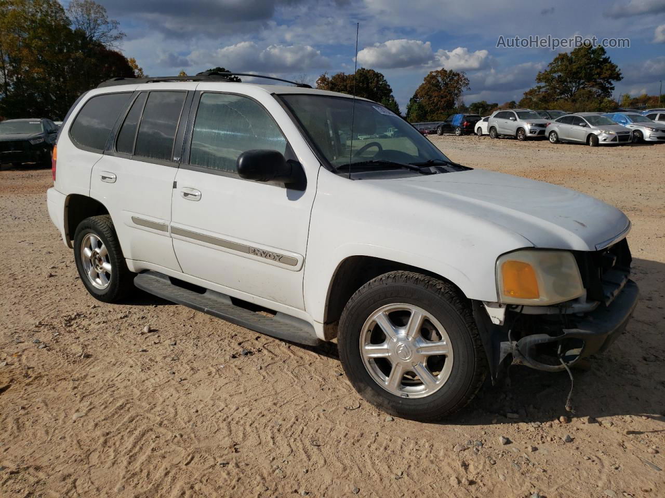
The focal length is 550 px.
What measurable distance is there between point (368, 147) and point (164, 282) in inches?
77.7

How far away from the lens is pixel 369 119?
4.15 metres

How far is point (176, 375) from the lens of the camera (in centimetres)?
364

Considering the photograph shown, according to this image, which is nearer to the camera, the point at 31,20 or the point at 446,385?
the point at 446,385

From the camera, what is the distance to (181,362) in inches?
151

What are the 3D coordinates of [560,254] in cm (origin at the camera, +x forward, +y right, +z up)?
(279, 116, -3)

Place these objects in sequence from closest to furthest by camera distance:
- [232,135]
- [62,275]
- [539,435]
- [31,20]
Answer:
[539,435] → [232,135] → [62,275] → [31,20]

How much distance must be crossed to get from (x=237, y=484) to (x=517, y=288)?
1.65 m

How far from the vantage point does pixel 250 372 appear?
3.70 m

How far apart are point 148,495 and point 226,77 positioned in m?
3.04

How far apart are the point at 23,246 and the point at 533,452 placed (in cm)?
664

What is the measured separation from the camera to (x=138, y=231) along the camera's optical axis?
4355mm

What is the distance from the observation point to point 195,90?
4.16 meters

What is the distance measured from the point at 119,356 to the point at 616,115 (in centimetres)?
2812

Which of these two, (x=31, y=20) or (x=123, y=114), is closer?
(x=123, y=114)

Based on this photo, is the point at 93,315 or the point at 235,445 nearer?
the point at 235,445

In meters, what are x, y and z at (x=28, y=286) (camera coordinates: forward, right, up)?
(5.46, -3.02, -0.37)

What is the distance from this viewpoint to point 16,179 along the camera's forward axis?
1492 centimetres

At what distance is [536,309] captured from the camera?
2.76 meters

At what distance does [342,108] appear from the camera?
4.07 meters

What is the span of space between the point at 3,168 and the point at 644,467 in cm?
1981

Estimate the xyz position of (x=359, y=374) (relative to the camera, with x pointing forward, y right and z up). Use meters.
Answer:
(3.24, 0.16, -0.74)

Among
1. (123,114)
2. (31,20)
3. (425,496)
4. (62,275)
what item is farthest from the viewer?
(31,20)
